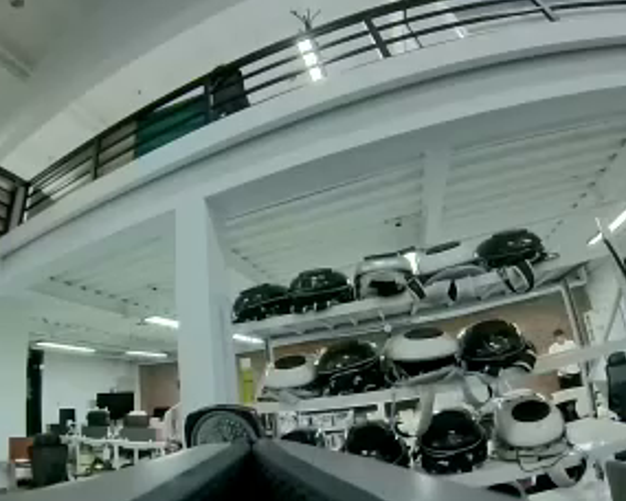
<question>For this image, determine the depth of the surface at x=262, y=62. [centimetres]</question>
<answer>260.9</answer>
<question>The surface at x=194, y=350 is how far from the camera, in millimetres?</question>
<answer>1614</answer>
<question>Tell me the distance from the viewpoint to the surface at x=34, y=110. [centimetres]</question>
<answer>368.2</answer>
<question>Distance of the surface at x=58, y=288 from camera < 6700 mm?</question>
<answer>yes</answer>
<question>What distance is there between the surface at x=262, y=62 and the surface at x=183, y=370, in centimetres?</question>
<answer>247.4</answer>
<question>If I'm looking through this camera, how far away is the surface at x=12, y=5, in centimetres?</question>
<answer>256.5</answer>
